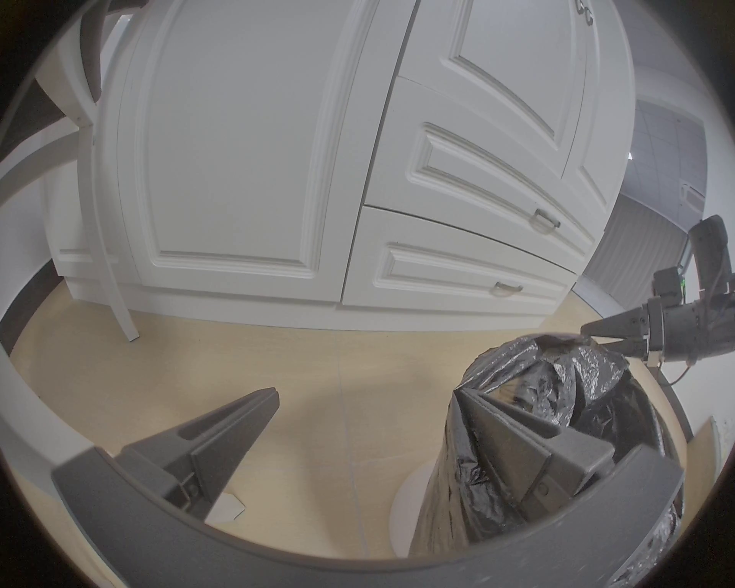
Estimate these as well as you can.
(1) How far does pixel (198,312) lie from the point of view of this shot in centimetres? Round it.
Solution: approx. 32 centimetres
(2) Hey, which is nearer the camera, pixel (288,150) or pixel (403,306)?
Solution: pixel (288,150)
(3) If I'm looking through this camera, how far away is pixel (232,265) in centimetres? Round it.
Solution: approx. 28 centimetres
(4) What is the distance between the camera and pixel (296,164) in centimetres? Round it.
Solution: approx. 22 centimetres
(5) If I drew a straight line from pixel (232,265) to pixel (235,193), how long would it be in centimetres? Round it.
Solution: approx. 11 centimetres
(6) Compute the norm of the vector from pixel (198,312) to pixel (403,306). In centimetres, please. Round it.
Solution: approx. 42 centimetres
(7) Quick check: how far is pixel (288,150) from pixel (296,164) in centimetres? Round it.
Solution: approx. 2 centimetres
(8) distance camera pixel (235,193)
In centimetres, please. Round it.
Solution: approx. 22 centimetres
